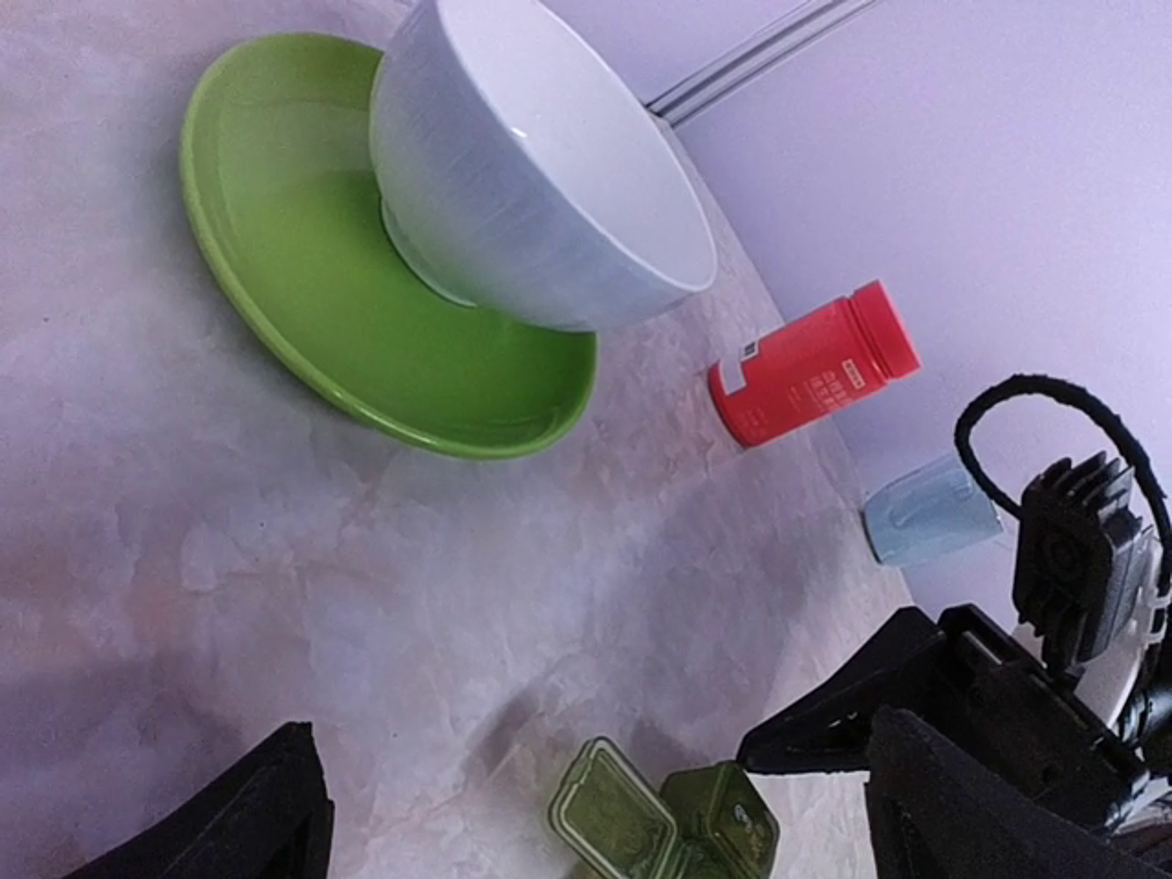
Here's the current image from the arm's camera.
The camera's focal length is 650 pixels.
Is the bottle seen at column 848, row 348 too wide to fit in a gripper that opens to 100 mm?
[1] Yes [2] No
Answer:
2
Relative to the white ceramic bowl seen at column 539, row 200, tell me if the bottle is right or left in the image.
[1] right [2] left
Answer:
1
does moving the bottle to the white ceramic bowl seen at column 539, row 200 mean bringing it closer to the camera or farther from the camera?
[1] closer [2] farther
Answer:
1
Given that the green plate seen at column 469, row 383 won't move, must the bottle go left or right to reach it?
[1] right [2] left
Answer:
2
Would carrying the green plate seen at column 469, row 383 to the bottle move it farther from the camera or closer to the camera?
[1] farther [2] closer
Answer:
1
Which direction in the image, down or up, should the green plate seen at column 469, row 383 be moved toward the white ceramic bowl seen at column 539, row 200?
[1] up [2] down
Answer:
1
